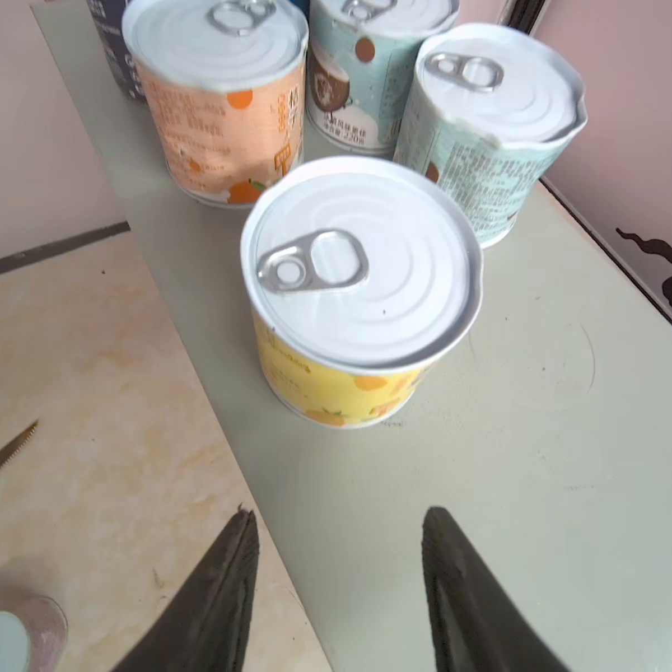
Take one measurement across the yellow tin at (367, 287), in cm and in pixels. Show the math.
Physical size ≈ 7.1 cm
Opposite edges: (252, 311), (481, 264)
Size in pixels = √((481 − 252)² + (311 − 264)²) = 234 px
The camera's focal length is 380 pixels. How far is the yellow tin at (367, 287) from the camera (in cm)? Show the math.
Depth = focal length × physical size ÷ size in pixels = 380 × 7.1 ÷ 234 = 11.5 cm
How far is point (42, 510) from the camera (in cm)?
42.8
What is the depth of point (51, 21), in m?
0.248
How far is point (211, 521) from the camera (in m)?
0.439
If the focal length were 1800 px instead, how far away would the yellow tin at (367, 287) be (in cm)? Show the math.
Depth = focal length × physical size ÷ size in pixels = 1800 × 7.1 ÷ 234 = 54.6 cm
